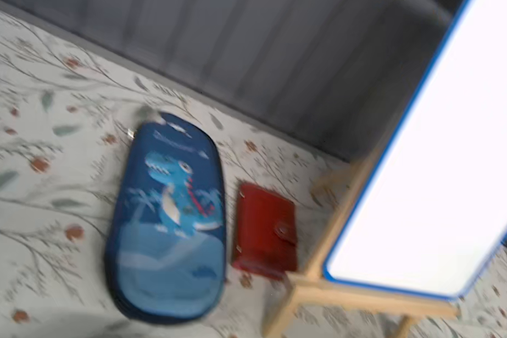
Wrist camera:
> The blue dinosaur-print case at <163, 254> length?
213 mm
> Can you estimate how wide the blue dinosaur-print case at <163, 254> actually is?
104 mm
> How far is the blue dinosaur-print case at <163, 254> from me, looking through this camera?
331 mm
